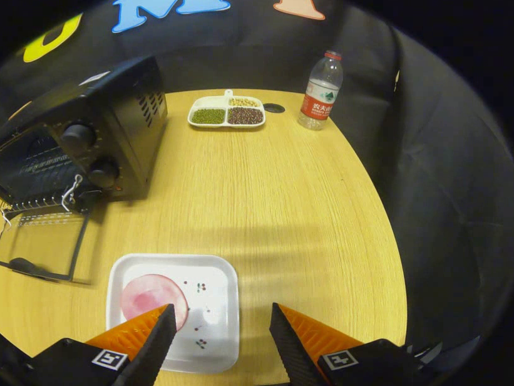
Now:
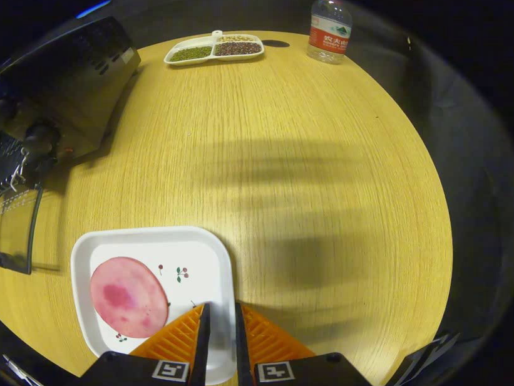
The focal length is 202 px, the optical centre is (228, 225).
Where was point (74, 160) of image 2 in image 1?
[113, 197]
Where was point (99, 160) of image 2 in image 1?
[137, 201]
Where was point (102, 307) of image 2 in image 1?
[131, 312]
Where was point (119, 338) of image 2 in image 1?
hidden
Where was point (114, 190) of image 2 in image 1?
[152, 227]
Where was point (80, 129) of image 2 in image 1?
[128, 174]
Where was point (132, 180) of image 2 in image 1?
[168, 222]
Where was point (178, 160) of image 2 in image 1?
[203, 212]
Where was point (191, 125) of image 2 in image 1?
[211, 186]
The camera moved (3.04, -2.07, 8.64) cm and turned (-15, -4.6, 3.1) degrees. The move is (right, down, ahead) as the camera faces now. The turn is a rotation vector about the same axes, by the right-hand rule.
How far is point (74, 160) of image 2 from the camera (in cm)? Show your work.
Same point in image 1: (113, 197)
Lens distortion: too large to triangulate
Depth by eye ≈ 20.5 cm
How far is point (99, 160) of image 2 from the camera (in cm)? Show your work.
Same point in image 1: (137, 201)
Lens distortion: too large to triangulate
Depth by eye ≈ 19.3 cm
